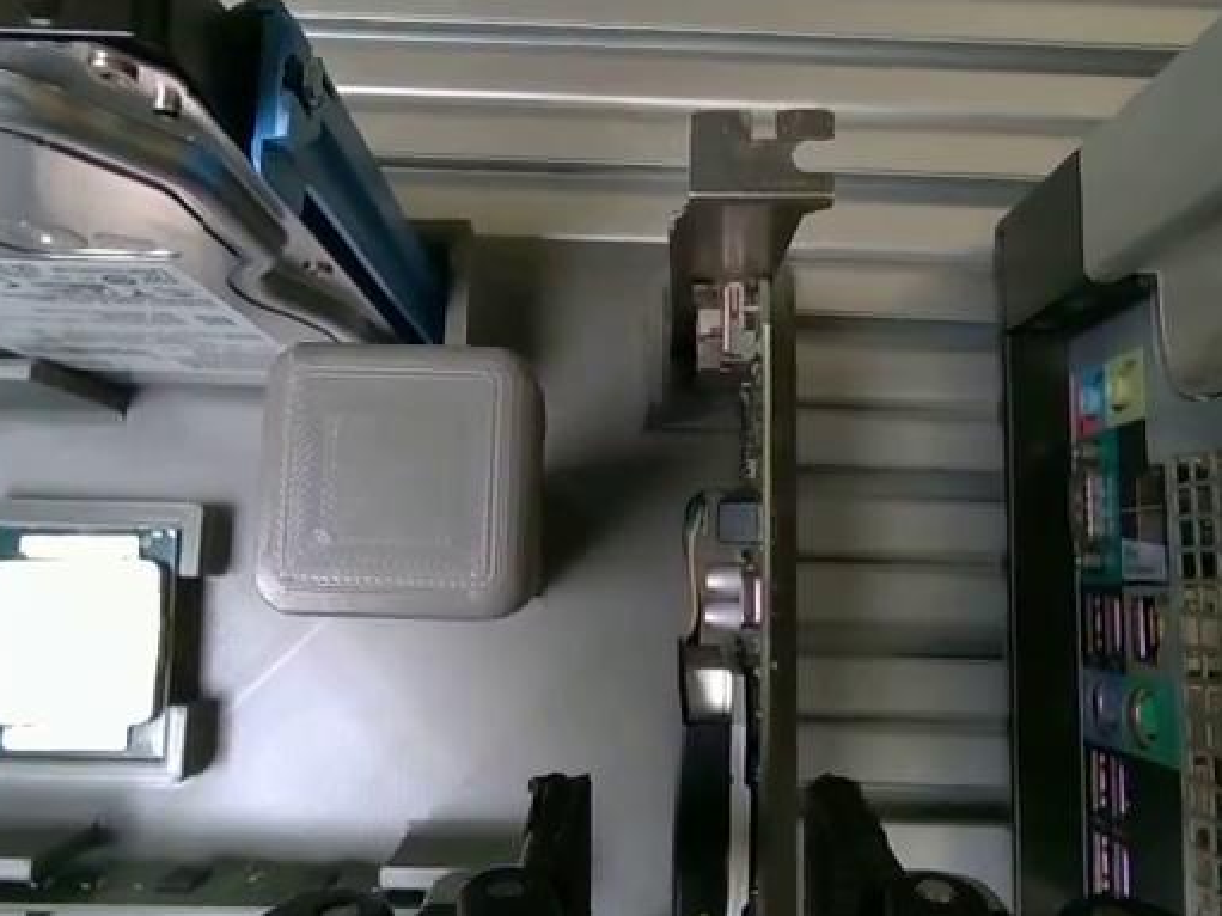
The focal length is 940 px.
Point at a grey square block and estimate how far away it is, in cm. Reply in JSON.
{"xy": [398, 479], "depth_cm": 9.6}
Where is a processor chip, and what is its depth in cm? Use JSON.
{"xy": [77, 632], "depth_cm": 21.7}
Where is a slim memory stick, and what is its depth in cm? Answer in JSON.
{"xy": [125, 881], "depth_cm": 21.1}
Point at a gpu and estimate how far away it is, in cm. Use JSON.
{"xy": [764, 465], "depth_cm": 16.2}
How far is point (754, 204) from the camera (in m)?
0.12
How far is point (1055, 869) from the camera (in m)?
0.21
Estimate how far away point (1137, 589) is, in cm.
19.6
